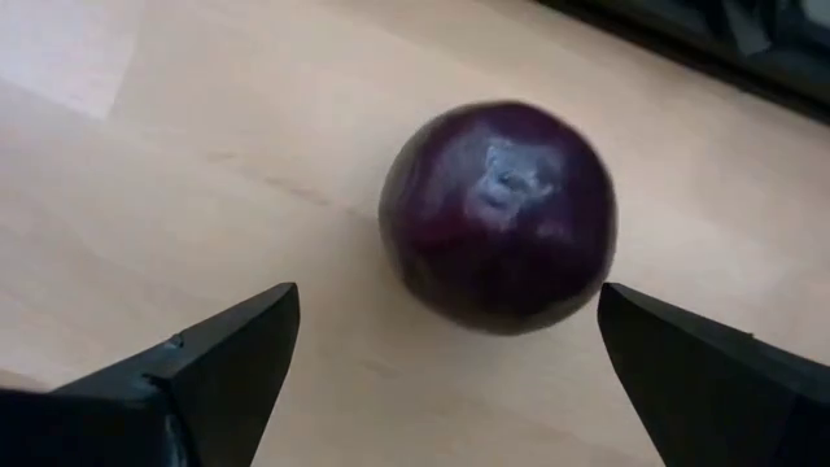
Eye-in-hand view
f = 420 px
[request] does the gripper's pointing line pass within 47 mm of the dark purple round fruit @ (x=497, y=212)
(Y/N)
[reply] Y
